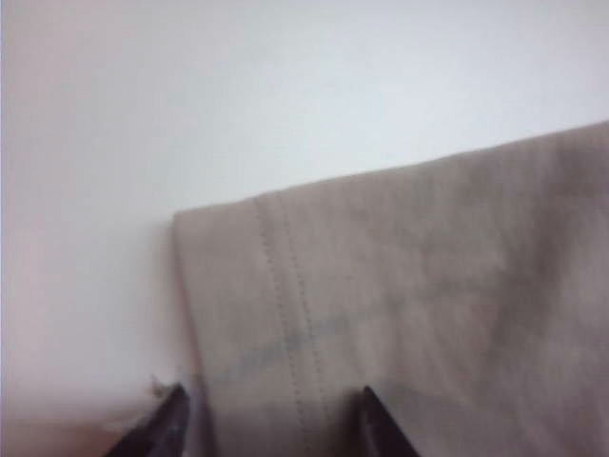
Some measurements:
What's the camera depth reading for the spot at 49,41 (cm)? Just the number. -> 11.1
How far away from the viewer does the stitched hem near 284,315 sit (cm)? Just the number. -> 10.2
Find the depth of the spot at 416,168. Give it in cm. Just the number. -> 11.4
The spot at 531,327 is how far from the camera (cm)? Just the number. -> 10.8
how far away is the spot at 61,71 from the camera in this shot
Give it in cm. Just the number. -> 11.0
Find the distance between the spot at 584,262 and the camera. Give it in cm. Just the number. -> 11.1
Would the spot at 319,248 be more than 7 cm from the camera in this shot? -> Yes.
